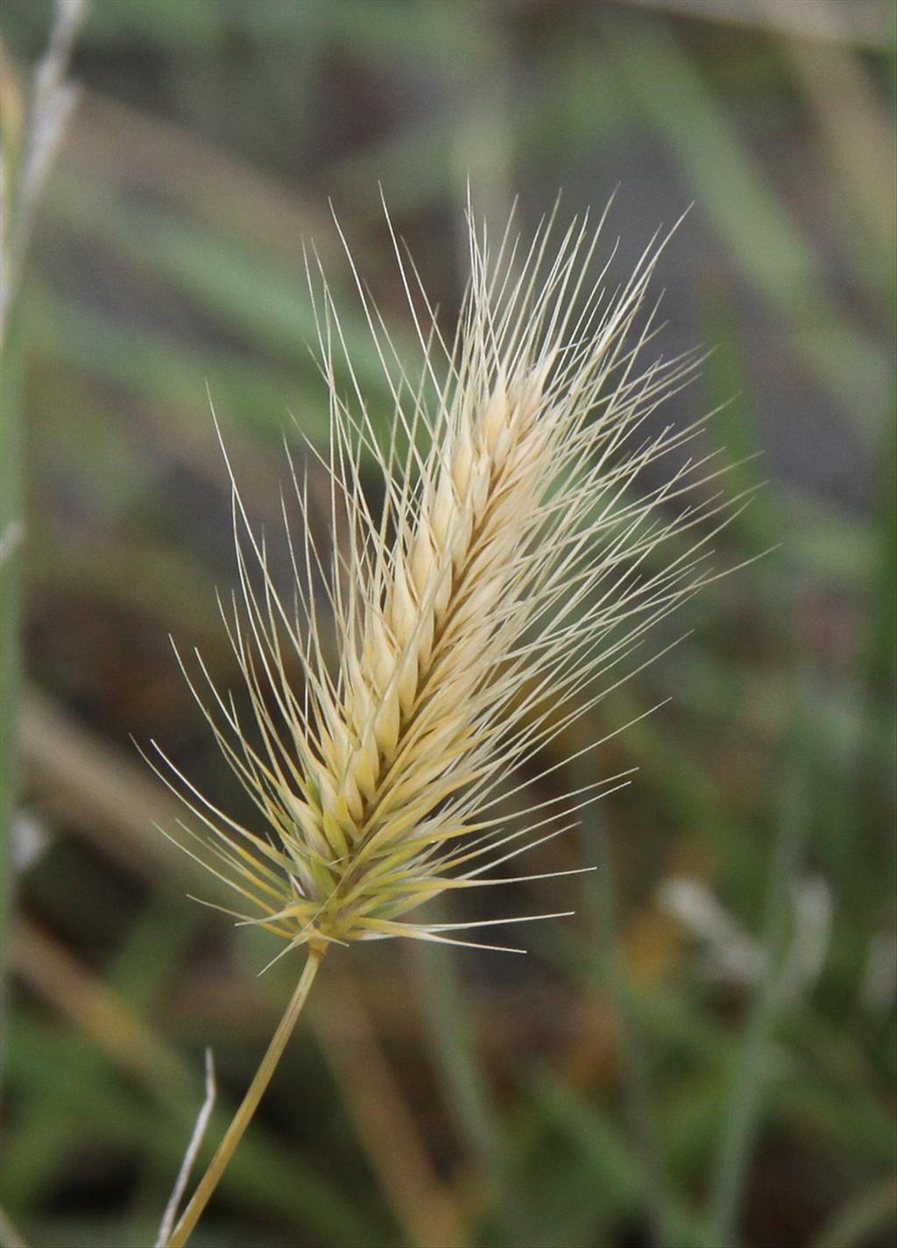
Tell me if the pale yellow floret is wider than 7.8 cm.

No.

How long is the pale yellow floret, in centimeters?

6.2

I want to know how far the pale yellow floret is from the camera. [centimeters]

15.2

